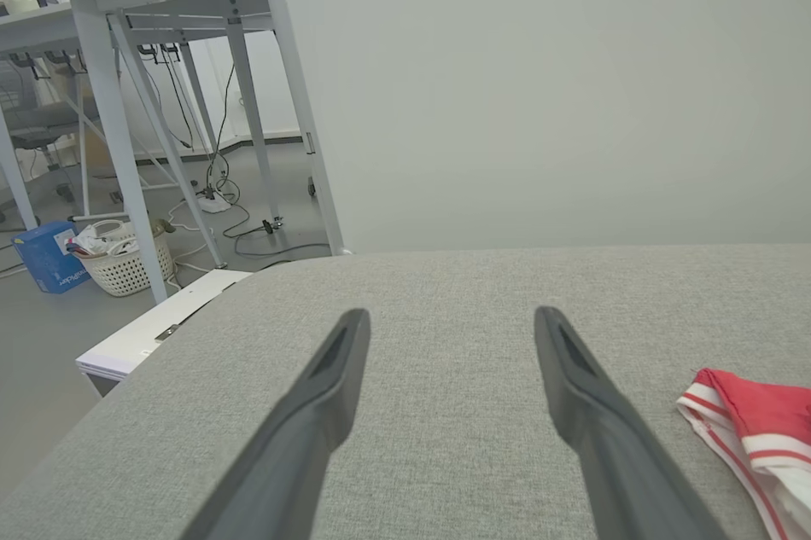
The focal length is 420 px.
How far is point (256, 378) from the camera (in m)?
0.321
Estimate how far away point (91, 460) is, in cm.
27.7
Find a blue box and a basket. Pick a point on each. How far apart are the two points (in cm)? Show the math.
Blue box: pixel (57, 271), depth ≈ 137.7 cm
Basket: pixel (118, 274), depth ≈ 127.1 cm
Offset in the image plane ≈ 30.2 cm
Depth offset = 137.7 − 127.1 = 10.6 cm
Distance = √(offset in the image plane² + depth offset²) = √(30.2² + 10.6²) = 32.0 cm
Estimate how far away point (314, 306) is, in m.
0.399
